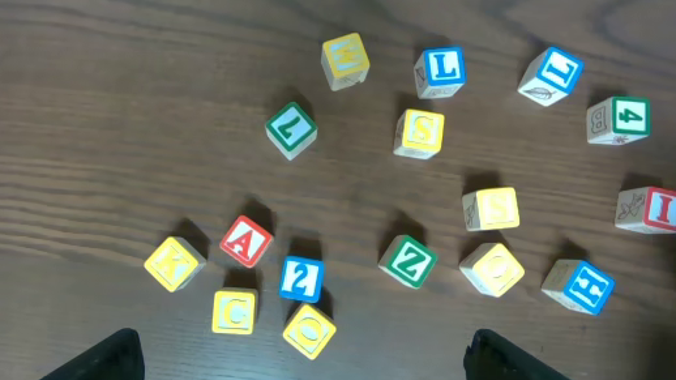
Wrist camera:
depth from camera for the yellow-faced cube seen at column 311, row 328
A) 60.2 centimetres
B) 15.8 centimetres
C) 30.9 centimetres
C
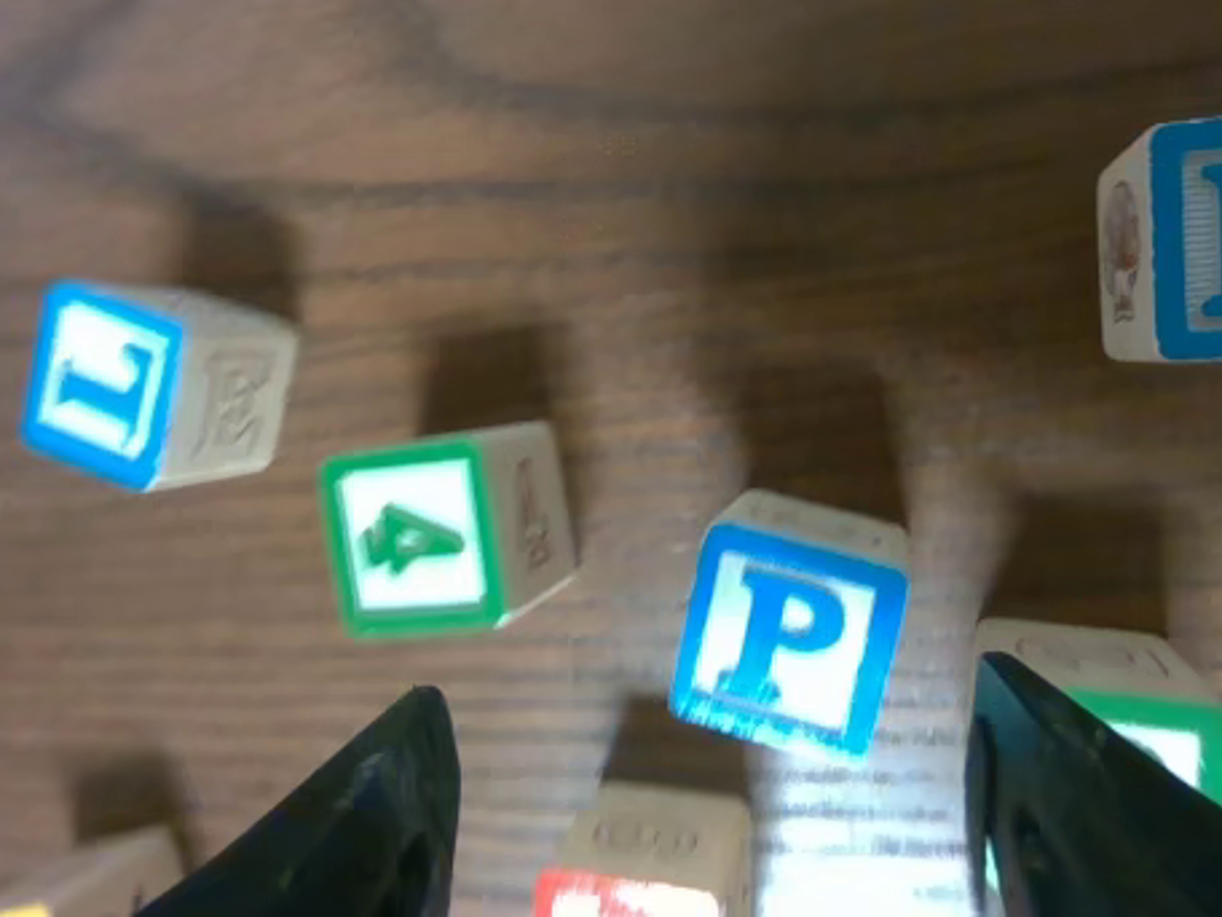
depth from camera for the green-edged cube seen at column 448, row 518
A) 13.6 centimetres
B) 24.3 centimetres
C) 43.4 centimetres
A
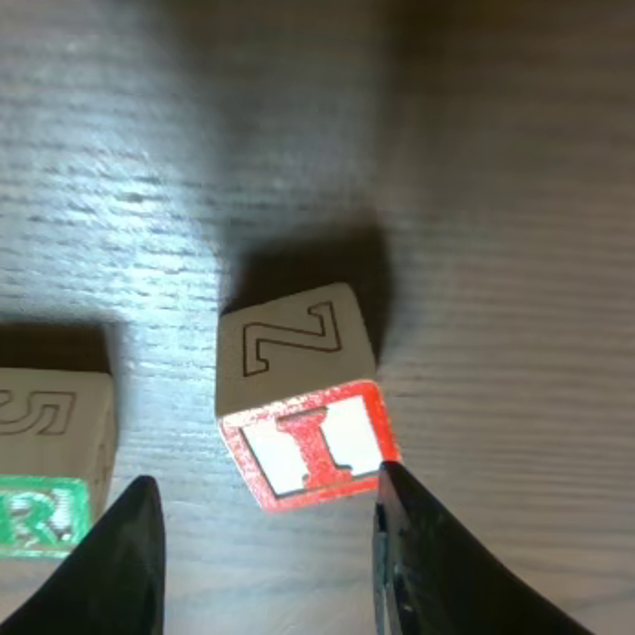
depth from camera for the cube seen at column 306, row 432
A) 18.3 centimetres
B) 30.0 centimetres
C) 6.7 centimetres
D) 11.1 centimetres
D
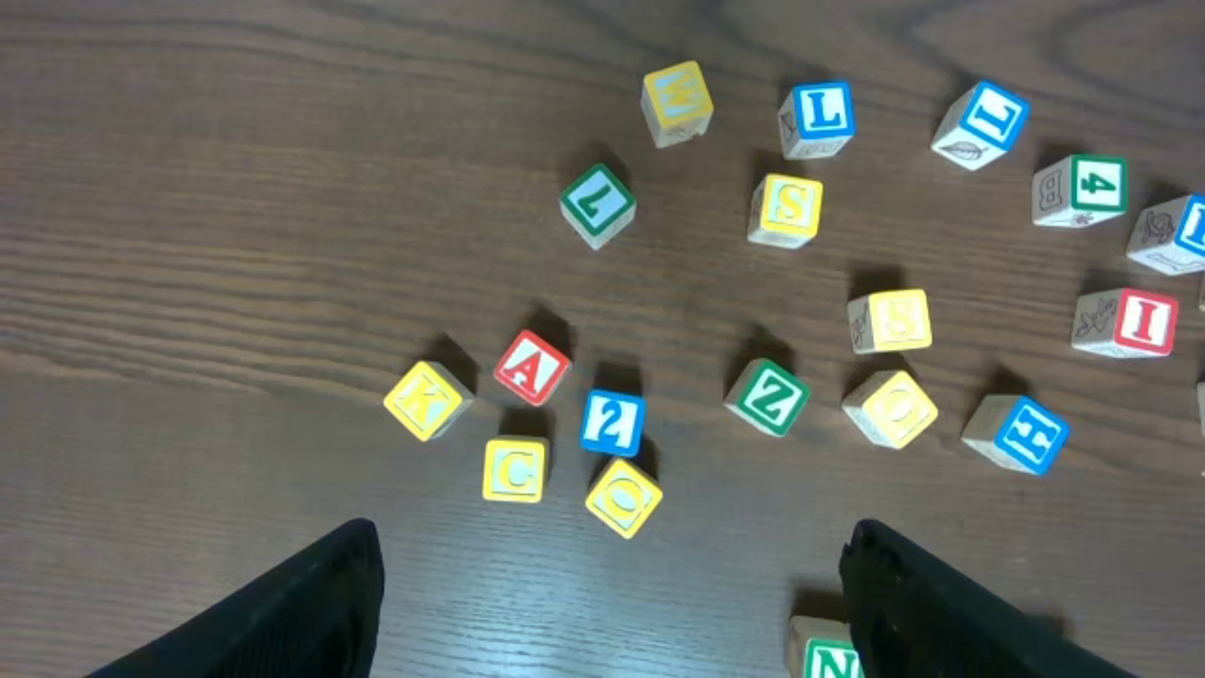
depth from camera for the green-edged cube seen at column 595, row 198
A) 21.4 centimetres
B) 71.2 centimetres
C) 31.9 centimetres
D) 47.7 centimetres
C
